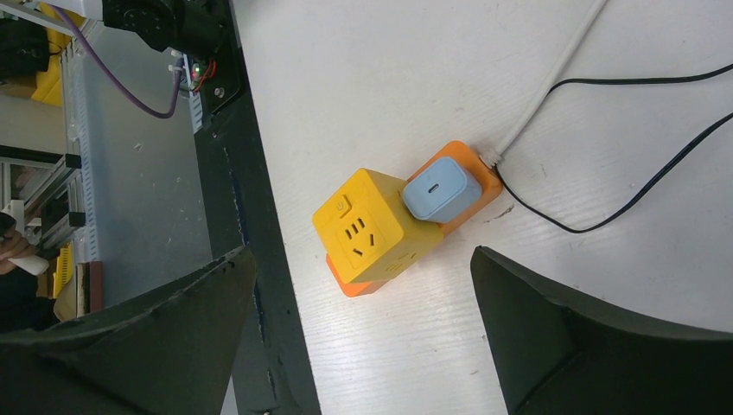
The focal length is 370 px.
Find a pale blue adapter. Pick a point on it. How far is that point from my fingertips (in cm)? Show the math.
Where the fingertips would meet: at (364, 255), depth: about 14.9 cm
Pale blue adapter: at (441, 194), depth: about 23.6 cm
Forward = object depth - fingertip depth = 23.6 - 14.9 = 8.7 cm
Right of the fingertips: about 4.8 cm
Down from the fingertips: about -2.8 cm
Distance = sqrt(forward^2 + right^2 + down^2) = sqrt(8.7^2 + 4.8^2 + (-2.8)^2) = 10.3 cm
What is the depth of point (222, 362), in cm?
11.6
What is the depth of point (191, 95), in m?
0.53
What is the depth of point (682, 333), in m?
0.07
